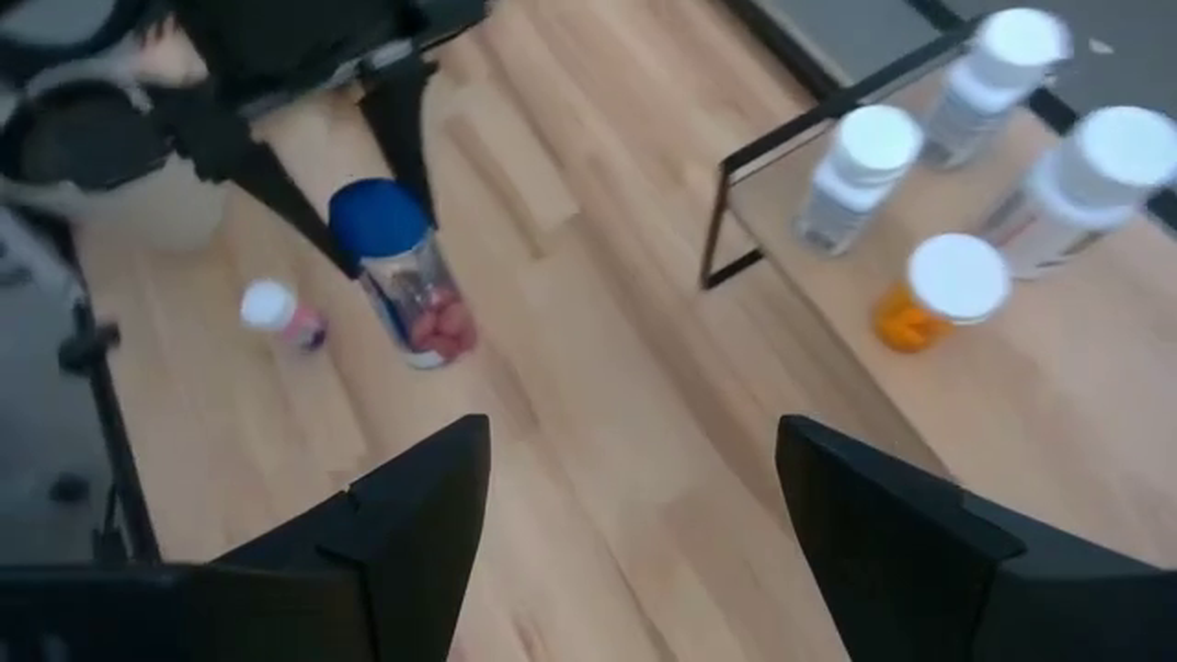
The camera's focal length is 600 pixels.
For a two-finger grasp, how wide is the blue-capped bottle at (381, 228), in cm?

About 3.6 cm, judging by the image.

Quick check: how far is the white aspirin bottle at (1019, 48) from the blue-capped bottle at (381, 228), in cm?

Looks like 33.4 cm.

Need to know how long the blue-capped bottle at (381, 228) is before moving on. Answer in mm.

92 mm or so.

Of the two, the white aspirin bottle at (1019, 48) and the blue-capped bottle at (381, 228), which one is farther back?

That would be the white aspirin bottle.

